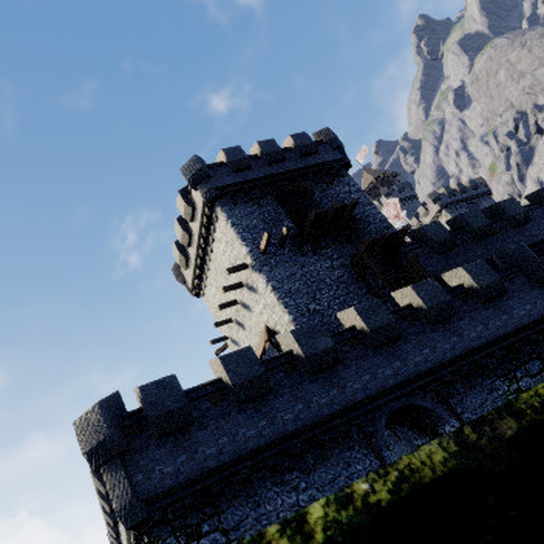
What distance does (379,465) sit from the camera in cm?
1719

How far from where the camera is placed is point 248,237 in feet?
94.6

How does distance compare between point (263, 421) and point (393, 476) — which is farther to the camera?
point (263, 421)

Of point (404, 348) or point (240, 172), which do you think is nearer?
point (404, 348)

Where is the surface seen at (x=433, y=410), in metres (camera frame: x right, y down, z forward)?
(5.96, 5.28, 19.00)

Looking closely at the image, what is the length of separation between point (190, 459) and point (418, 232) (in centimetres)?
1873

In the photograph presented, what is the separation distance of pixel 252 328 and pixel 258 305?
2.35 metres

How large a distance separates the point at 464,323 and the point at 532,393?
863 inches

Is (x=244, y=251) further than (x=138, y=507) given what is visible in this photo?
Yes

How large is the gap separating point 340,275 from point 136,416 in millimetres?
15814

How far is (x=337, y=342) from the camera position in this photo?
19.4 m

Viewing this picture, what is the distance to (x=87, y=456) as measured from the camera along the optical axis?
1497 cm

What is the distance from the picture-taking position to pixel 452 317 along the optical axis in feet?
70.5

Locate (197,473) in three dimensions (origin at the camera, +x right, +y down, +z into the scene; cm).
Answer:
(-242, 641, 1508)

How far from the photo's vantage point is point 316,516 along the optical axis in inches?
27.4

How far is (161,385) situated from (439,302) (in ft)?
39.3

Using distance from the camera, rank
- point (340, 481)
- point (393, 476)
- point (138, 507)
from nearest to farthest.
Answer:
point (393, 476), point (138, 507), point (340, 481)

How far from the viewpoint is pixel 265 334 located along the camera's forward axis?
1083 inches

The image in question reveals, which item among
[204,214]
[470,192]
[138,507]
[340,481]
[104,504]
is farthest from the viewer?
[470,192]

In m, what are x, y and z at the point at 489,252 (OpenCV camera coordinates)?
(11.78, -0.93, 28.81)

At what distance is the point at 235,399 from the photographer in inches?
662

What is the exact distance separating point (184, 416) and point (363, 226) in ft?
63.2

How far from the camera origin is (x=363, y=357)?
19278 millimetres
